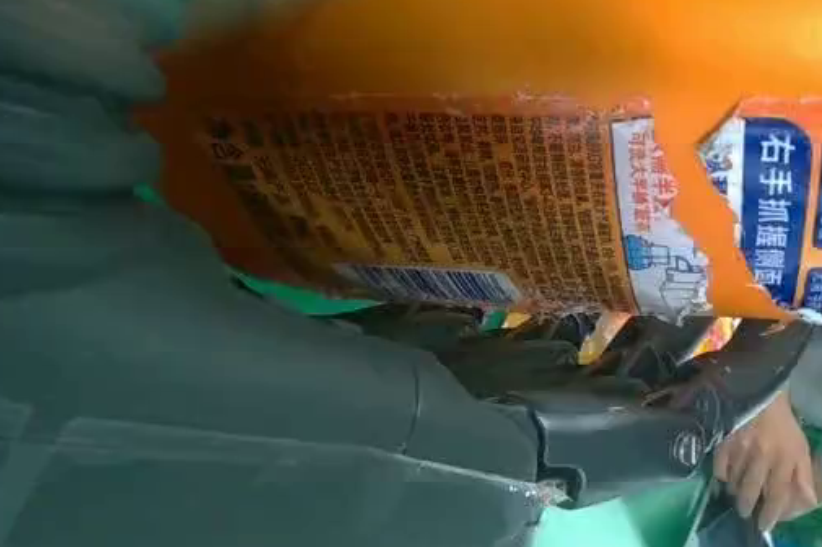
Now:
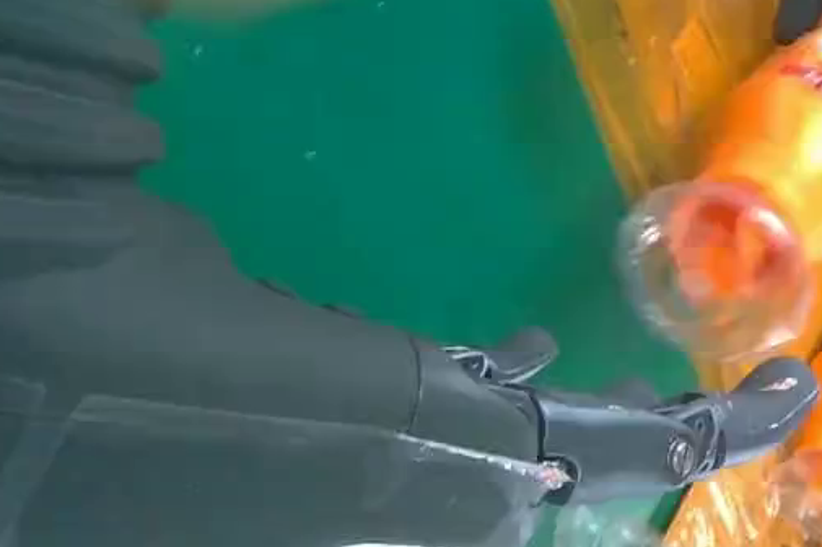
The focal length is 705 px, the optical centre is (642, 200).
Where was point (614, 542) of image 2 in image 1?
hidden
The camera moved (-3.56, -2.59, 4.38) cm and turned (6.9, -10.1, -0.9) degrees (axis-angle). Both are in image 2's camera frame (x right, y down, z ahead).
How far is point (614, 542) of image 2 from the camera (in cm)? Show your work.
Same point in image 1: hidden, so can't triangulate
Depth ~ 31.5 cm
